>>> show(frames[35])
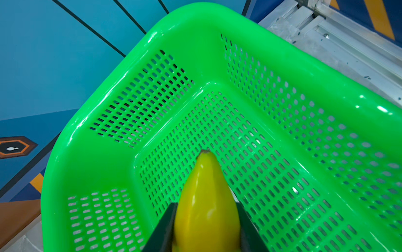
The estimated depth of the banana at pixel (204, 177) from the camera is eight centimetres.
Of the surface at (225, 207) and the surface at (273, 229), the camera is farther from the surface at (273, 229).
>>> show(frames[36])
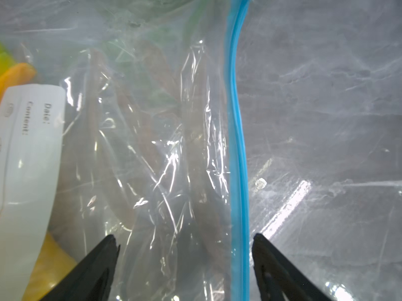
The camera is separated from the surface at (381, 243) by fourteen centimetres.
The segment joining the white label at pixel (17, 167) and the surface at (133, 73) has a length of eleven centimetres.
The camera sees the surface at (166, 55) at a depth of fifteen centimetres.
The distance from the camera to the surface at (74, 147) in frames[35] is twenty-one centimetres.
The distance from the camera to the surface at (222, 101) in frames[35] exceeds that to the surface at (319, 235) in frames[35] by eight centimetres.
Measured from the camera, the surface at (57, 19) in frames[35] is fifteen centimetres away.
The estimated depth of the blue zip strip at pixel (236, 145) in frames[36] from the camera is fourteen centimetres.
